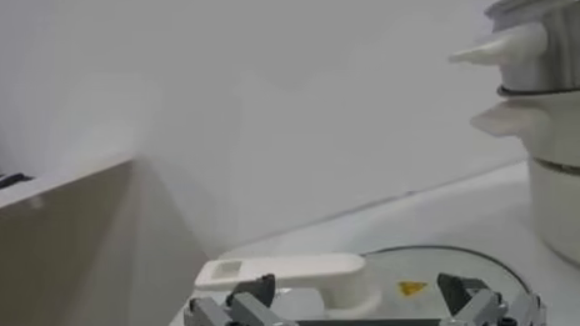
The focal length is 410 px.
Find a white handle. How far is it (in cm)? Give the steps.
Position in the image: (516, 44)
Edge pixels: (462, 62), (546, 36)
Apparent span = √((546 − 462)² + (62 − 36)²) = 88 px
Actual span ≈ 6.1 cm
Distance = focal length × actual span ÷ apparent span = 410 × 6.1 ÷ 88 = 28.4 cm
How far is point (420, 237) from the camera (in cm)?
49.9
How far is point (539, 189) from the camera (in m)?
0.340
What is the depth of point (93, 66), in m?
0.639
